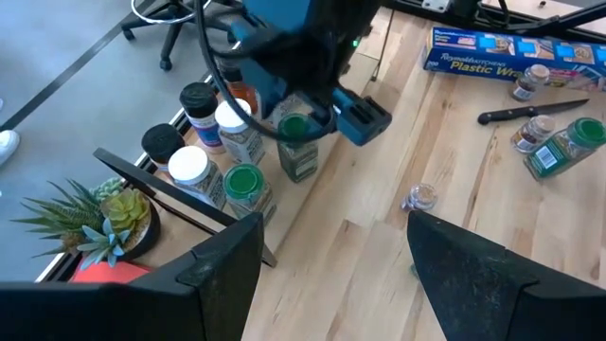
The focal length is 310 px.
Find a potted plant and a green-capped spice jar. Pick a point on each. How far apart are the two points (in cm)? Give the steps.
Potted plant: at (101, 221), depth ≈ 39.6 cm
Green-capped spice jar: at (575, 142), depth ≈ 41.7 cm
Gap in the image plane ≈ 64.4 cm
Depth gap = 41.7 - 39.6 = 2.1 cm
Total distance = √(gap in the image plane² + depth gap²) = √(64.4² + 2.1²) = 64.4 cm
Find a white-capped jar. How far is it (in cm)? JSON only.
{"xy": [240, 137], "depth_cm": 38.8}
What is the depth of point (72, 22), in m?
1.880
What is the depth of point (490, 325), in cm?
6.6
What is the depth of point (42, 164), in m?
1.436
